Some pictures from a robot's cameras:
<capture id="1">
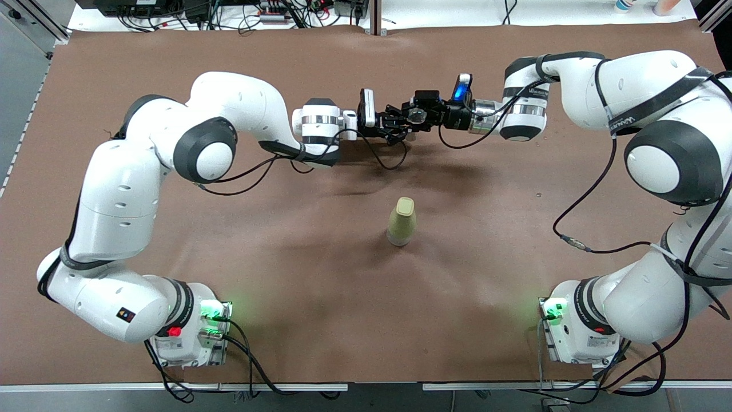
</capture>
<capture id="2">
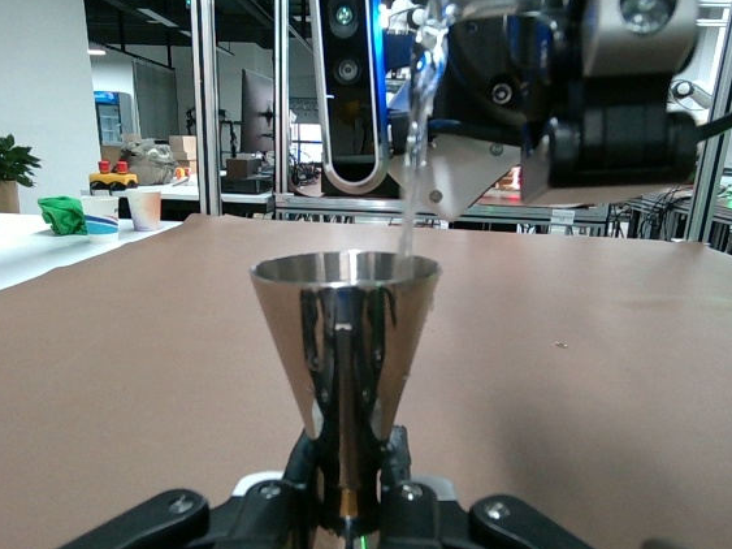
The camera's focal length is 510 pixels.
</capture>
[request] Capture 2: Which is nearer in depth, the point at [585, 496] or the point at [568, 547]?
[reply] The point at [568, 547] is nearer the lens.
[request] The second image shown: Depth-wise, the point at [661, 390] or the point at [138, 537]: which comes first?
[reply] Looks like the point at [138, 537].
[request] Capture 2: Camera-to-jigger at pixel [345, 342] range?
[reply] 112 millimeters.
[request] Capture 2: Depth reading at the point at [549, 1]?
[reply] Close to 170 millimeters.
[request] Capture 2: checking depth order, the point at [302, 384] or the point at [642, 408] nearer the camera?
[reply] The point at [302, 384] is closer.
